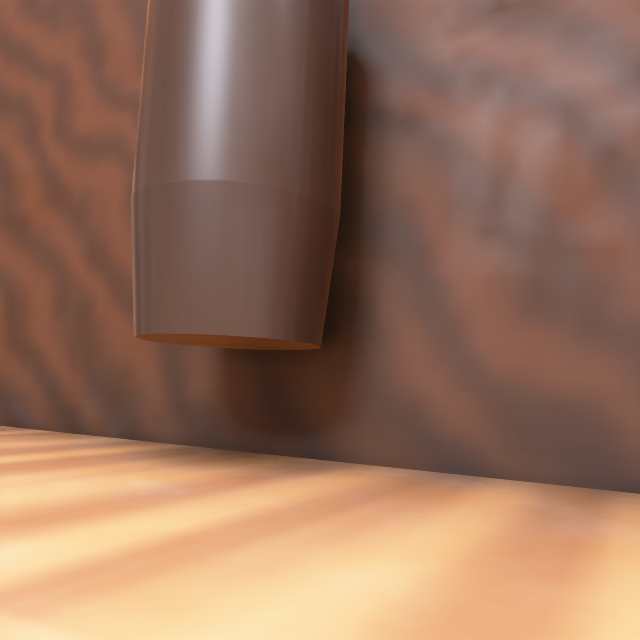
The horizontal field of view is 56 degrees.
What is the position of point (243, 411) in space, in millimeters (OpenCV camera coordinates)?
(-34, 41, 271)

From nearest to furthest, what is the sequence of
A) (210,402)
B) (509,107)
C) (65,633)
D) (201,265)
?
(65,633)
(201,265)
(509,107)
(210,402)

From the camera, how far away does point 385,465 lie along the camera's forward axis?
238 millimetres

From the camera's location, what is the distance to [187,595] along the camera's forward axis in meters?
0.084

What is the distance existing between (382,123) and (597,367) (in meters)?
0.131

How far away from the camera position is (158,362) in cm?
29.7

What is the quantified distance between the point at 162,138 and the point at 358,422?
0.130 metres

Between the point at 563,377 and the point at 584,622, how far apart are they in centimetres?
14.3

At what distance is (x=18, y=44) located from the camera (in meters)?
0.379

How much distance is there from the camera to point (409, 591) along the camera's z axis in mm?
90

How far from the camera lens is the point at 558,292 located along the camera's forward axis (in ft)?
0.713

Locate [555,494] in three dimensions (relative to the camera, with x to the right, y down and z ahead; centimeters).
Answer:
(7.3, 5.4, 18.9)

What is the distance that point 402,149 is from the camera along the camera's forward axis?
252 mm

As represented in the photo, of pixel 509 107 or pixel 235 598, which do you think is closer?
pixel 235 598

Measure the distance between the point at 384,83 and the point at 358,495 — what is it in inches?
6.91

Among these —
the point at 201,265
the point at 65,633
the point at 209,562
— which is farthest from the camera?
the point at 201,265

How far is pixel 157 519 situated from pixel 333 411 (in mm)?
129

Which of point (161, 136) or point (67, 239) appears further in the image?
point (67, 239)

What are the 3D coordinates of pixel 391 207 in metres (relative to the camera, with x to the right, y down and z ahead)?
(0.030, -0.047, 0.251)

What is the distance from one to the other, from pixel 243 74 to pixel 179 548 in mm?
154

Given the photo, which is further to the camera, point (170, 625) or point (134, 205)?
point (134, 205)

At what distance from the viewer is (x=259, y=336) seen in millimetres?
199

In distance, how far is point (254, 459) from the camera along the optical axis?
0.242 m
